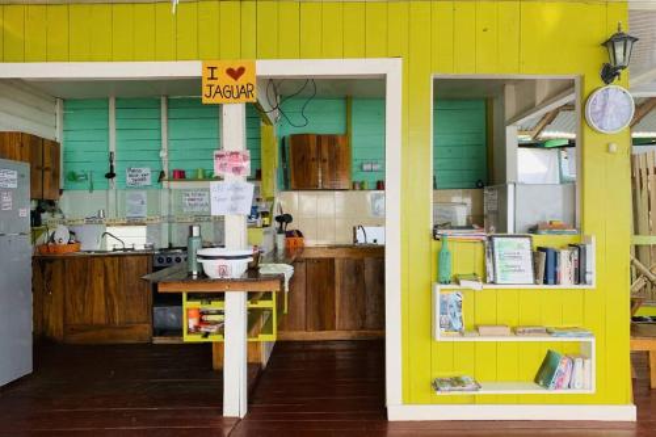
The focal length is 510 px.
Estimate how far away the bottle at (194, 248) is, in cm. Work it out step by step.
Opposite edges: (195, 224), (193, 277)
True span ≈ 37.4 cm
Span in the image = sqrt((195 - 193)^2 + (277 - 224)^2) = 53 px
Depth = focal length * true span / span in the image = 510 * 37.4 / 53 = 359.9 cm
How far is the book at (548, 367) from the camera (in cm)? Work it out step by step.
Opposite edges: (556, 351), (542, 387)
True span ≈ 26.7 cm
Span in the image = sqrt((556 - 542)^2 + (387 - 351)^2) = 39 px
Depth = focal length * true span / span in the image = 510 * 26.7 / 39 = 349.2 cm
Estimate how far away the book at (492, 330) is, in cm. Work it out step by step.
Opposite edges: (477, 330), (511, 330)
True span ≈ 23.0 cm
Span in the image = 511 - 477 = 34 px
Depth = focal length * true span / span in the image = 510 * 23.0 / 34 = 345.0 cm
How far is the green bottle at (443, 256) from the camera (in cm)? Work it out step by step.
Opposite edges: (444, 234), (444, 284)
True span ≈ 34.1 cm
Span in the image = 284 - 234 = 50 px
Depth = focal length * true span / span in the image = 510 * 34.1 / 50 = 347.8 cm
